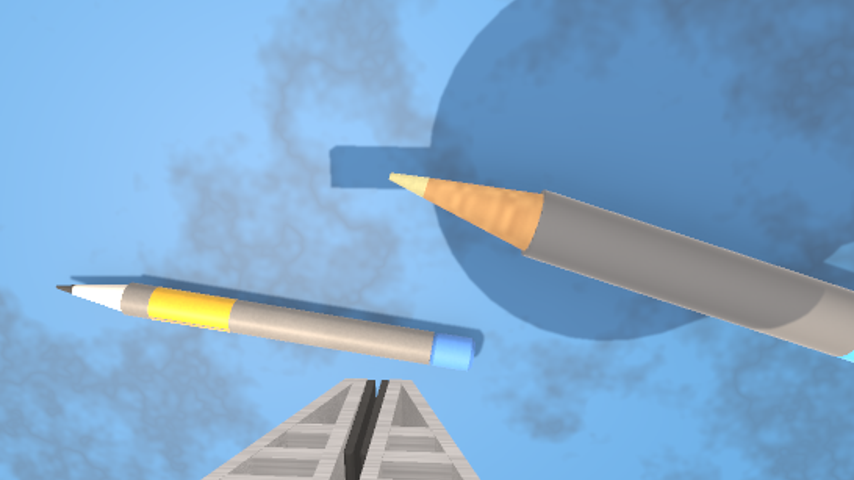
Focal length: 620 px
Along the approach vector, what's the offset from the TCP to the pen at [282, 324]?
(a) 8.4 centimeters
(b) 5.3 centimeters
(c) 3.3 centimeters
(b) 5.3 centimeters
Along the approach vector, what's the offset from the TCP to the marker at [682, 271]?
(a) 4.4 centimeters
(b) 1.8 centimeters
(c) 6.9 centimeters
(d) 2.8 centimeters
(a) 4.4 centimeters
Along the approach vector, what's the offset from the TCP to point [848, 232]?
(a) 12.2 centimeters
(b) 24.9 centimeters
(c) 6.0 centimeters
(c) 6.0 centimeters
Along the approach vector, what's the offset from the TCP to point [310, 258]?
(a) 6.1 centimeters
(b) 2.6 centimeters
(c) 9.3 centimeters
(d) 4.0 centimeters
(a) 6.1 centimeters
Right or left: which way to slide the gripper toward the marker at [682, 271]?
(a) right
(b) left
(a) right
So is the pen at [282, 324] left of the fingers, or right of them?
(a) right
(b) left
(b) left
